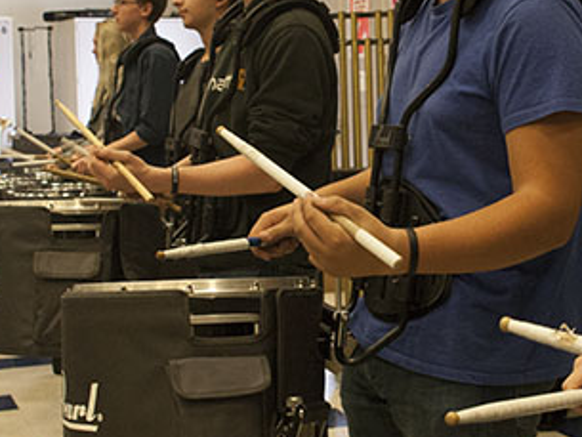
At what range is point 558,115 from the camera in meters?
1.48

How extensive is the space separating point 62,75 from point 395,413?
1087 cm

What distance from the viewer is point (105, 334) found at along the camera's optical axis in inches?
76.8

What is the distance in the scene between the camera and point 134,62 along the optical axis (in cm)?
441

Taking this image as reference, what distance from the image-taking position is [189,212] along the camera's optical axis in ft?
8.95

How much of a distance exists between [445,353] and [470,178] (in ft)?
0.78

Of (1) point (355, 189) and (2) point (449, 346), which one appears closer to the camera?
(2) point (449, 346)

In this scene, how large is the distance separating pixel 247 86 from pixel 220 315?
0.68m

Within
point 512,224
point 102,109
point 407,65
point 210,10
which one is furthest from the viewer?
point 102,109

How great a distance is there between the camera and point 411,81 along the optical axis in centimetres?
171

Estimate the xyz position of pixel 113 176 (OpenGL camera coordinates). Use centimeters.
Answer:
(-42, 10, -284)

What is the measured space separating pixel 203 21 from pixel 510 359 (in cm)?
248

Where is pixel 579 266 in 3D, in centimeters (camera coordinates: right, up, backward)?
(40, -7, -163)

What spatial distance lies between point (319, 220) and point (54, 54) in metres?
11.2

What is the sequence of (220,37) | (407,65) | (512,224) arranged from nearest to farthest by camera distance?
(512,224) → (407,65) → (220,37)

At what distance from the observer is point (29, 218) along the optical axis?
3276 mm

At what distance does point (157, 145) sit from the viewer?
167 inches

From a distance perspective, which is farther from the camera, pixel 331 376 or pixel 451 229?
pixel 331 376

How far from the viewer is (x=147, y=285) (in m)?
2.00

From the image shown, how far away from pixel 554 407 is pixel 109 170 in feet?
5.95

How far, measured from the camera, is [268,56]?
8.07ft

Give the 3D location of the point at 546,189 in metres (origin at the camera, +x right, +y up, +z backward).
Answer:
(0.32, 0.04, -1.47)

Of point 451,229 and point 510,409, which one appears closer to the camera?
point 510,409
